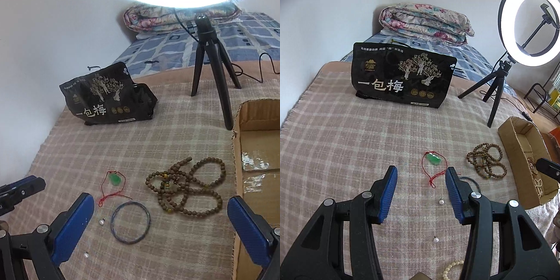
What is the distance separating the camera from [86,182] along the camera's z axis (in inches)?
13.33

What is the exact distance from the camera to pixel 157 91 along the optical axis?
1.433 ft

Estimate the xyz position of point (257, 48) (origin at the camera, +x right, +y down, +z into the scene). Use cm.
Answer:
(42.2, -35.1, 43.7)

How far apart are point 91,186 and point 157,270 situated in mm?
207

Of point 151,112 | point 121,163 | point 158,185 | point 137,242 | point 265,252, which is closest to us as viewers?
point 265,252

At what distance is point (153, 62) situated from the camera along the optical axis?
0.619m

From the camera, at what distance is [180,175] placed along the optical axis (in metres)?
0.257

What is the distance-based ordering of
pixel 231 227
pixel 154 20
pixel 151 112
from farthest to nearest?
pixel 154 20
pixel 151 112
pixel 231 227

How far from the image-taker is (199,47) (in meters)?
0.251

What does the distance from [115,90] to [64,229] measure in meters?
0.323

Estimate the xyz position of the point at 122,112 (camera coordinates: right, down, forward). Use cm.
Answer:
(-3.9, -6.2, 37.9)

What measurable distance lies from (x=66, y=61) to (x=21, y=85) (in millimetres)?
246

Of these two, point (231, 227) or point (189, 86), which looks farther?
point (189, 86)

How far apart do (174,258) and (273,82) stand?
16.42 inches

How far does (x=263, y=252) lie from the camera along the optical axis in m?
0.048

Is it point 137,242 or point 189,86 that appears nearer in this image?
point 137,242

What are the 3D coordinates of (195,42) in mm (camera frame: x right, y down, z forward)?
(236, -445, 638)

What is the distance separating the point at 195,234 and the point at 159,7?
110.1cm

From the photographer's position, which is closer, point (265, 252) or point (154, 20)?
point (265, 252)

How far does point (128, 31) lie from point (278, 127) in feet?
3.739

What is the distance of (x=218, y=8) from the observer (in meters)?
0.669

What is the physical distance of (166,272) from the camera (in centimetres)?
16.9

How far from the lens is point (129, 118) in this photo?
1.279 ft
